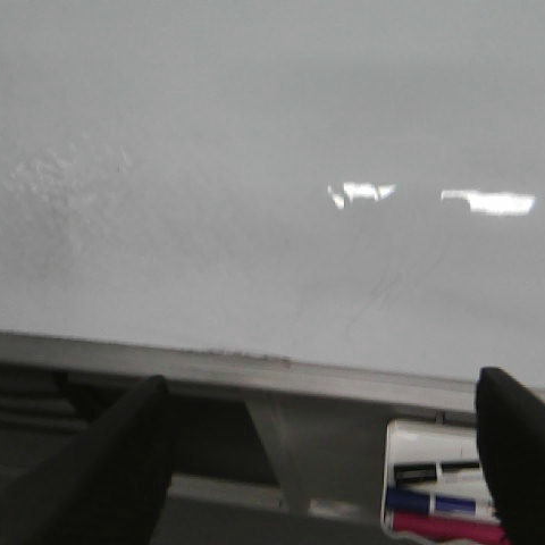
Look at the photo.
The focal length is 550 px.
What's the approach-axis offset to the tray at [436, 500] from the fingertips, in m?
about 0.220m
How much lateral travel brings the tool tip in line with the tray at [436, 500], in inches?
3.4in right
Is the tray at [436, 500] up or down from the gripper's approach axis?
down
